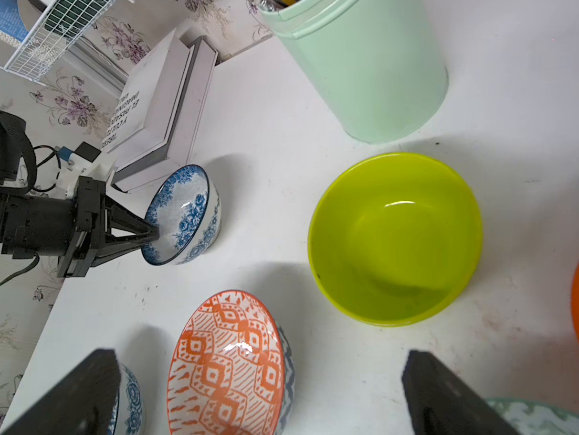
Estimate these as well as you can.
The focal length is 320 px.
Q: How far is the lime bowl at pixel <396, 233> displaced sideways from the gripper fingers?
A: Right 4.2 inches.
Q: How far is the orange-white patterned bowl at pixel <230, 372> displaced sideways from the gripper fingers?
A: Left 0.9 inches.
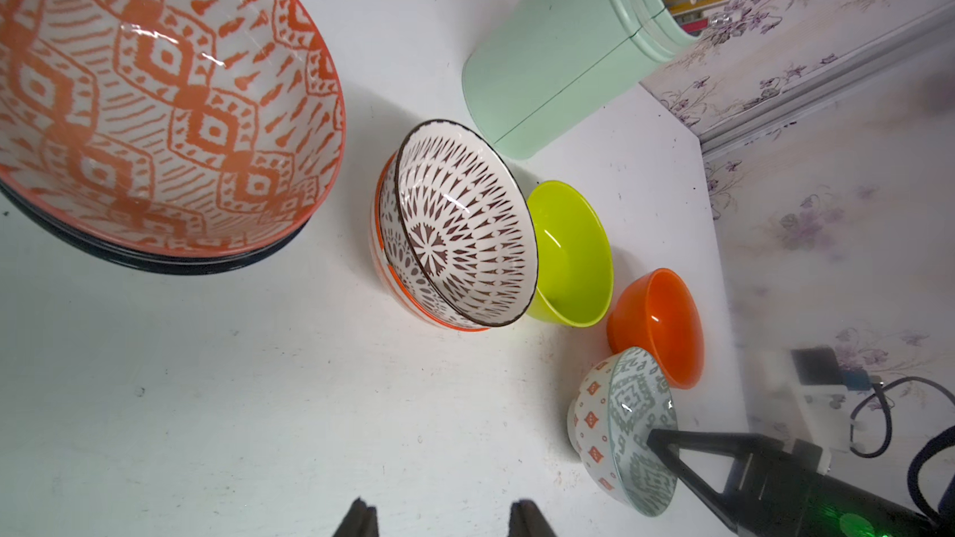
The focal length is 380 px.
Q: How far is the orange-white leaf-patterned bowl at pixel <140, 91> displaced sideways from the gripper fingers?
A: Left 5.1 inches.
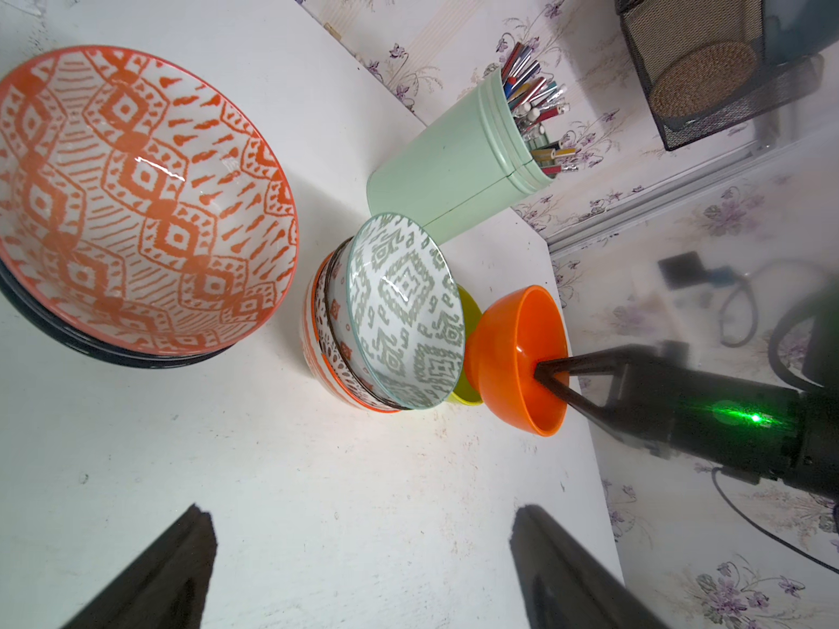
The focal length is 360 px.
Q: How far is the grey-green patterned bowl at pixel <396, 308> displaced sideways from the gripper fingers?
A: Right 0.8 inches.
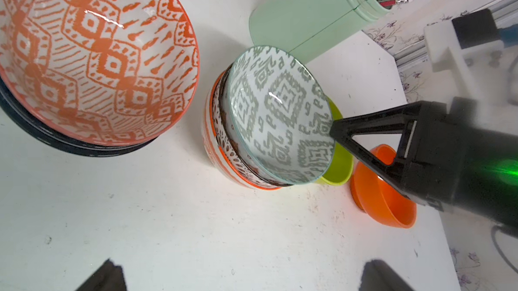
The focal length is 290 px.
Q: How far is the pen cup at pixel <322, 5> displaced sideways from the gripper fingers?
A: Right 3.4 inches.
